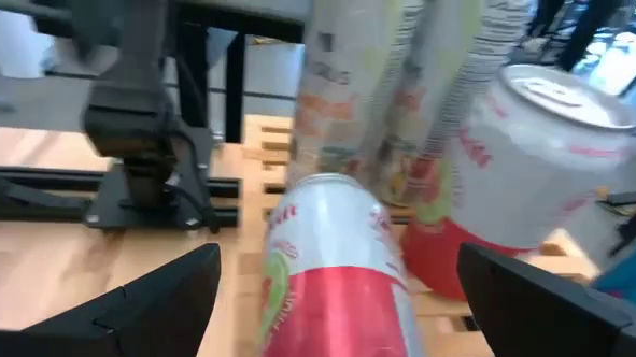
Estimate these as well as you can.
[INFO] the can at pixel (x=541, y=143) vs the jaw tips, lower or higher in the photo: higher
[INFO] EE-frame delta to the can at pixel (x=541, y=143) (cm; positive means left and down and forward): (-8.0, -2.7, 3.7)
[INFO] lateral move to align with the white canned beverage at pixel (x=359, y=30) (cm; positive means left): -1.3
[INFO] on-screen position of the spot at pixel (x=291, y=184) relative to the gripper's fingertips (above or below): above
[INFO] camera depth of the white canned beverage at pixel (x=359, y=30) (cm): 16.6
